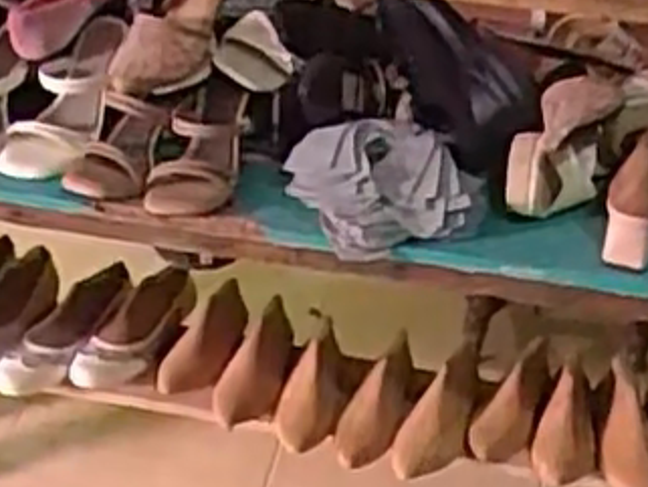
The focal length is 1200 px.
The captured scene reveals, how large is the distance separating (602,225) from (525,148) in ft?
0.381

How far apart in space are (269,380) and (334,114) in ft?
1.520

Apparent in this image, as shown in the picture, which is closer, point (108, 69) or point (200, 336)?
point (108, 69)

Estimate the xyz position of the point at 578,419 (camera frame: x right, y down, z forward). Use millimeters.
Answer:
(342, 236, 1606)

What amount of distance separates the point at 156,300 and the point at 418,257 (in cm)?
59.5

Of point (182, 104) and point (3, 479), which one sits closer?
point (182, 104)

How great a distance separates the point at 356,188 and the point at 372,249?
0.220 ft

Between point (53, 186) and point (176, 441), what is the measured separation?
2.252 feet

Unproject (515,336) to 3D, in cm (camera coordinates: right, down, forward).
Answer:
(33.9, 16.4, 211.0)

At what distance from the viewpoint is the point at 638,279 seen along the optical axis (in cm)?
123.5

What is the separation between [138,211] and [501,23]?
44.2cm

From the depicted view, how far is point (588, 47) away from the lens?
136.9cm

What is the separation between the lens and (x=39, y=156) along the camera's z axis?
1.366 meters

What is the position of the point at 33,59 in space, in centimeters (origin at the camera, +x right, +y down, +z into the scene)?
(-33.4, -21.2, 138.6)

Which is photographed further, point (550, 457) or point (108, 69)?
point (550, 457)

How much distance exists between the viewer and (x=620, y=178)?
1221 mm

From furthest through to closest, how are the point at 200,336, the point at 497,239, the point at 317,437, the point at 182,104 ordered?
1. the point at 200,336
2. the point at 317,437
3. the point at 182,104
4. the point at 497,239

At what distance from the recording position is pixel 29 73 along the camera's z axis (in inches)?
54.22

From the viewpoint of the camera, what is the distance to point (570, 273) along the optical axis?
4.006 feet

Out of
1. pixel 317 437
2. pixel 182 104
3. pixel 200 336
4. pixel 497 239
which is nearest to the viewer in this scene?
pixel 497 239

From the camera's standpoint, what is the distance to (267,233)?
1.260 meters

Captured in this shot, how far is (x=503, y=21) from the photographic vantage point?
129.0 cm

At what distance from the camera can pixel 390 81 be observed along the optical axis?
1401 mm
